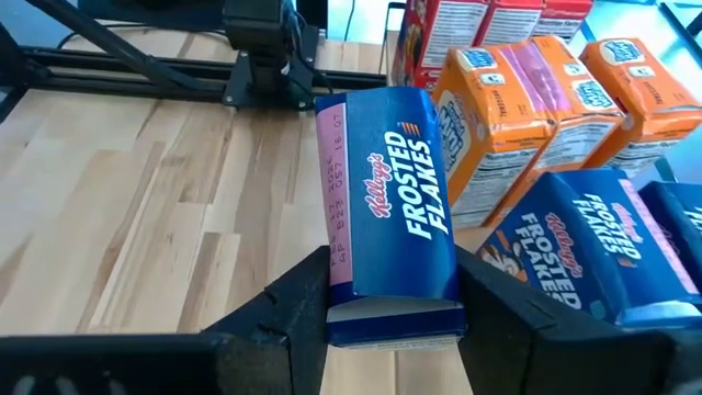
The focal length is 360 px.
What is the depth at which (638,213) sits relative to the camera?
0.507ft

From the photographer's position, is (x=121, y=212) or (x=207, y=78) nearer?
(x=121, y=212)

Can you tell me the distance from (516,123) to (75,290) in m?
0.46

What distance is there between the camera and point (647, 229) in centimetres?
15.0

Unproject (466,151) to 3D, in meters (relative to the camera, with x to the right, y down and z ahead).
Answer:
(0.065, -0.027, 0.213)

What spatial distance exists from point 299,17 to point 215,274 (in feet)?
1.43

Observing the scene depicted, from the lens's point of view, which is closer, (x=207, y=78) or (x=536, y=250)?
(x=536, y=250)

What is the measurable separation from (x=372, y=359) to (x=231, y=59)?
1.702ft

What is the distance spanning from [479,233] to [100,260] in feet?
1.34

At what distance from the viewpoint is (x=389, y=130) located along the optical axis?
0.10 meters

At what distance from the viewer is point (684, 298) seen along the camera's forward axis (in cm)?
13.4

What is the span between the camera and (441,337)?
87 mm

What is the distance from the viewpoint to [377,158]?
95 millimetres

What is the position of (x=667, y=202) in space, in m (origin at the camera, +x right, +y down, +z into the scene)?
(0.145, 0.002, 0.166)

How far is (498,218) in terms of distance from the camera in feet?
0.90

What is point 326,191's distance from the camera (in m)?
0.10

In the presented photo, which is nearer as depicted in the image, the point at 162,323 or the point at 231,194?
the point at 162,323
